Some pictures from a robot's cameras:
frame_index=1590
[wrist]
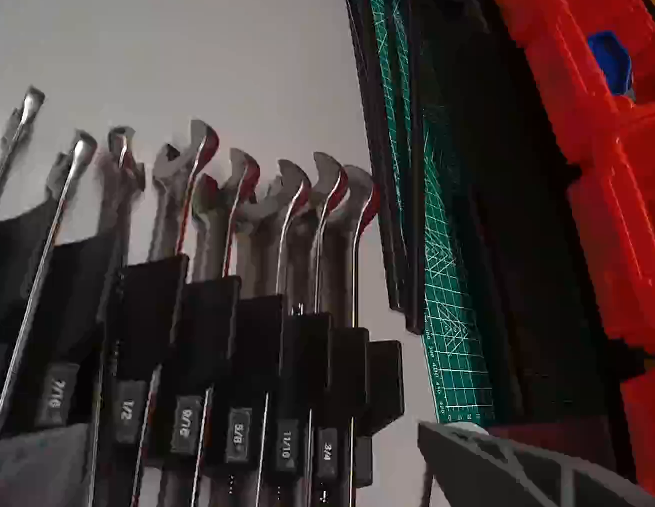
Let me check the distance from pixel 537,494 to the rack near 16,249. Roughly 12.9 centimetres.
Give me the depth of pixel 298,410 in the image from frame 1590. Roughly 14.5 centimetres.
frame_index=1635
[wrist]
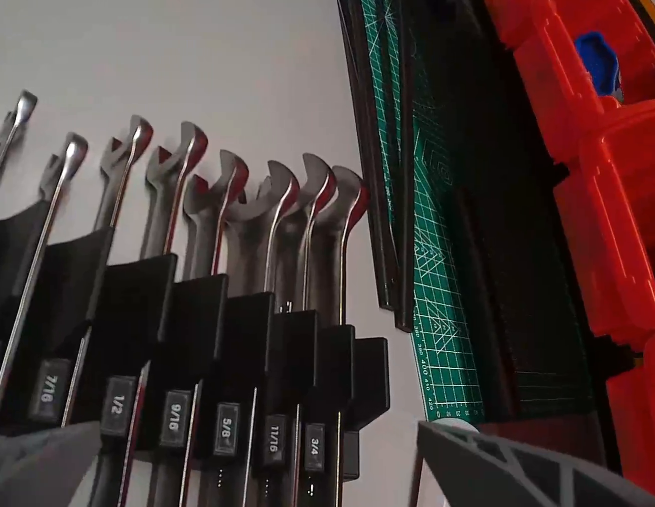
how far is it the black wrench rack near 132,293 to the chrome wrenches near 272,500 Roughly 7.9 centimetres.
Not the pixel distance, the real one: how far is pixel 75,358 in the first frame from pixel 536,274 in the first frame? Roughly 37.6 centimetres.
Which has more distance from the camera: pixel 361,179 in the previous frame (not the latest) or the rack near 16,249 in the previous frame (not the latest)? Pixel 361,179 in the previous frame (not the latest).
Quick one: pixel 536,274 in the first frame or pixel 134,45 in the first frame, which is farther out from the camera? Pixel 536,274 in the first frame.
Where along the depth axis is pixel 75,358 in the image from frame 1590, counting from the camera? Roughly 11.1 centimetres.
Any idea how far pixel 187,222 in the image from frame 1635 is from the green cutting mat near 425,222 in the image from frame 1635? Roughly 18.3 centimetres.
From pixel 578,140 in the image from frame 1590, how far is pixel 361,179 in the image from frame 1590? Roughly 13.0 centimetres.
